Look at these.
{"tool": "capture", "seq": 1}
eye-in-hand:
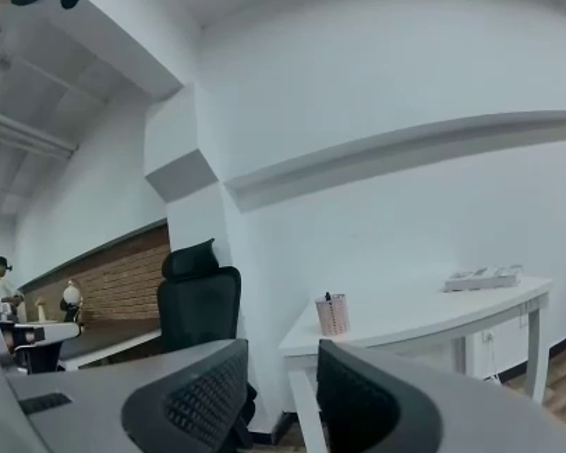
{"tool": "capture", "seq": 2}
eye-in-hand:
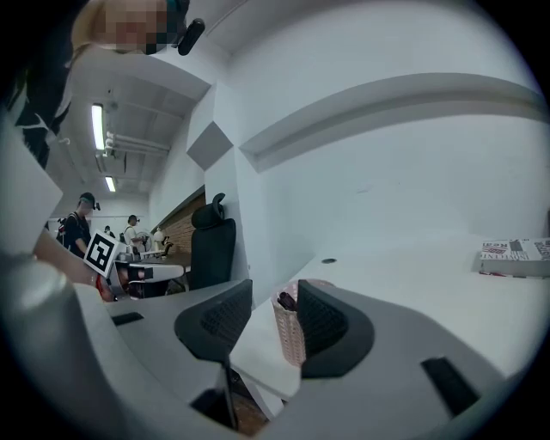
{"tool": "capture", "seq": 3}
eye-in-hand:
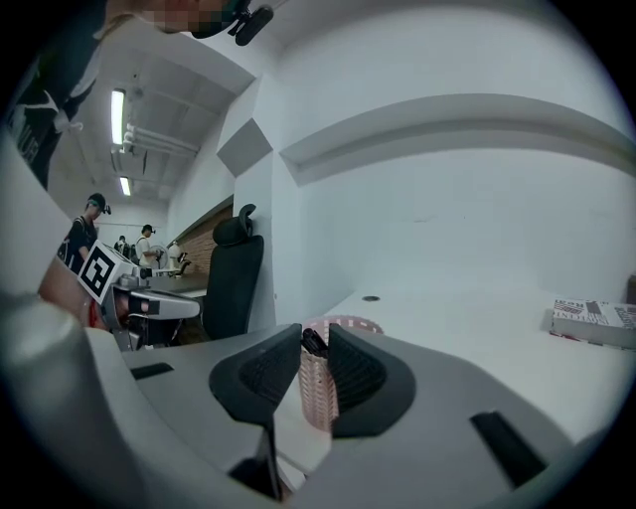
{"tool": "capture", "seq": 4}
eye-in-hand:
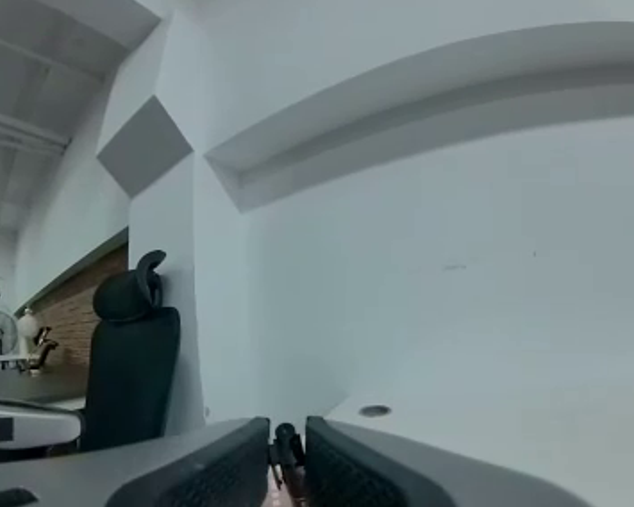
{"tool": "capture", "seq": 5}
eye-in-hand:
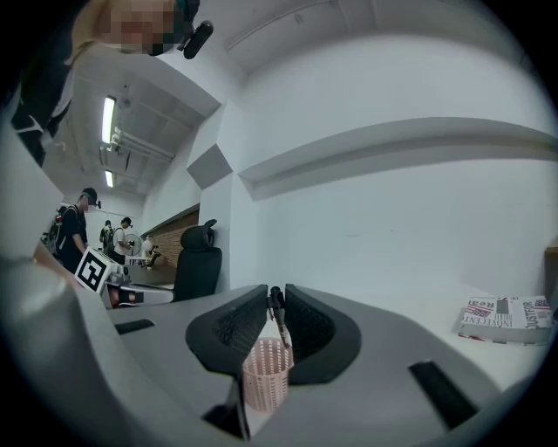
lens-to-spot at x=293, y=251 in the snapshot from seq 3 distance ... 30.5 inches
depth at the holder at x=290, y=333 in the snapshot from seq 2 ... 4.8 inches
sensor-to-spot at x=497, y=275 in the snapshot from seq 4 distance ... 20.8 inches
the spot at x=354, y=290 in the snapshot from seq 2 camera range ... 10.9 inches
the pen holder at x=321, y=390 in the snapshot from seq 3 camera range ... 4.3 inches
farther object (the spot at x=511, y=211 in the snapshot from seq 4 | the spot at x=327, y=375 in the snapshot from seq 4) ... The spot at x=327, y=375 in the snapshot from seq 4
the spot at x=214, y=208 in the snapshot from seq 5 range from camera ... 32.6 inches
